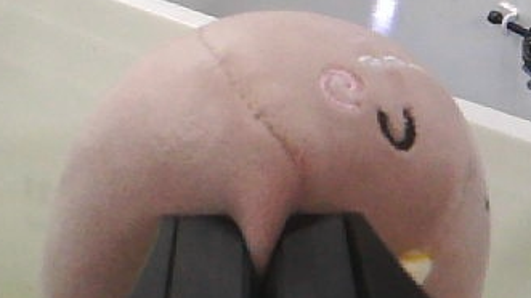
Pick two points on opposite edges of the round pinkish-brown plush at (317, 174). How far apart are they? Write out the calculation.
Actual span ≈ 7.4 cm
Edge pixels: (57, 214), (476, 151)
Span in the image = sqrt((476 - 57)^2 + (214 - 151)^2) = 424 px
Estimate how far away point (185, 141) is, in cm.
11.6
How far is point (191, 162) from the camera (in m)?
0.12
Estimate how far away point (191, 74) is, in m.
0.13
